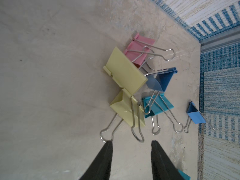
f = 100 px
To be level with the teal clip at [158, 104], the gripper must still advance 79 millimetres.
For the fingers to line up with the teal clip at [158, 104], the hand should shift 42 millimetres to the right.
